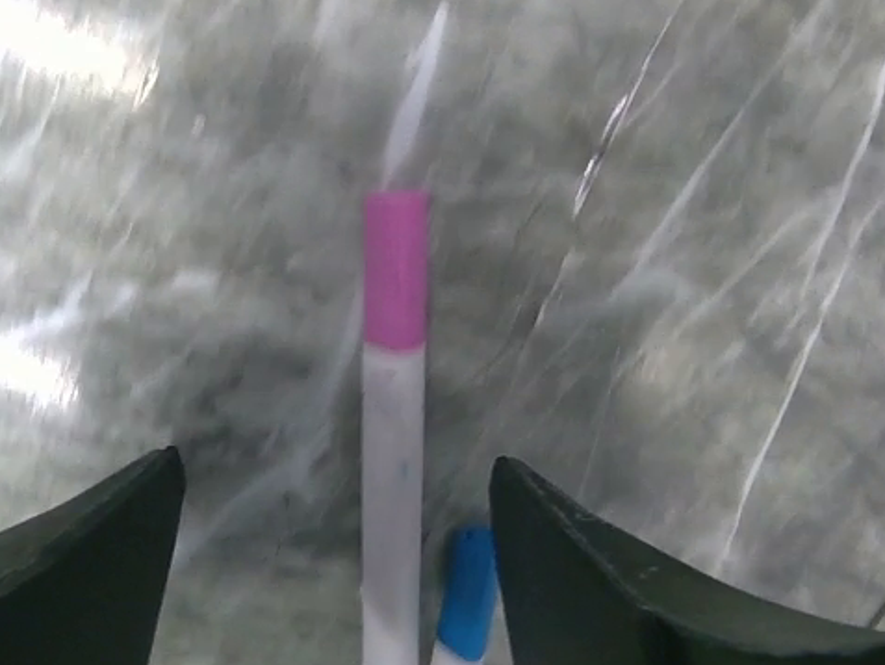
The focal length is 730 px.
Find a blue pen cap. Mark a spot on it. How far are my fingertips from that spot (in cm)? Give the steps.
Where the fingertips would meet: at (336, 470), depth ~ 14.9 cm
Blue pen cap: at (468, 602), depth ~ 16.5 cm
Ahead = object depth - fingertip depth = 16.5 - 14.9 = 1.6 cm
Right of the fingertips ~ 2.9 cm
Down from the fingertips ~ 3.2 cm
Straight-line distance = sqrt(ahead**2 + right**2 + down**2) = sqrt(1.6**2 + 2.9**2 + 3.2**2) = 4.6 cm
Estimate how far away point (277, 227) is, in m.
0.14
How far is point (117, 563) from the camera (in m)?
0.11
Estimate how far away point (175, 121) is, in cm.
13.0
